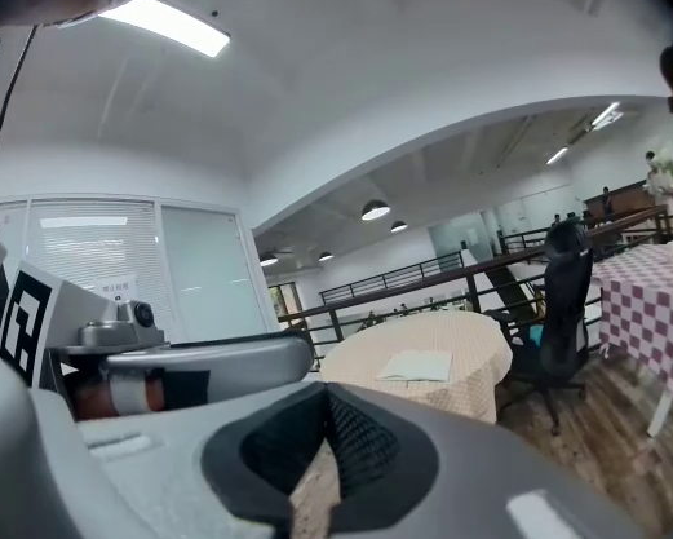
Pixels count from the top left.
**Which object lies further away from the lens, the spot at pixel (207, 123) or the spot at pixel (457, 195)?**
The spot at pixel (457, 195).

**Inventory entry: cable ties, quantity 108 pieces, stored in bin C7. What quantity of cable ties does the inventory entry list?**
108 pieces

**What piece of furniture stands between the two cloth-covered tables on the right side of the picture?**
A black office chair

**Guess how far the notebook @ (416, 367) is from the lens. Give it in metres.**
0.74 m.

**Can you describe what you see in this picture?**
Past a grey gripper with black finger pads, there is a bright indoor space with a round table holding a book, a black office chair, a checkered tablecloth, railings and hanging lamps.

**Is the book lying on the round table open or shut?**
Open

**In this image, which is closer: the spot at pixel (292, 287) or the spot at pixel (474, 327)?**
The spot at pixel (474, 327).

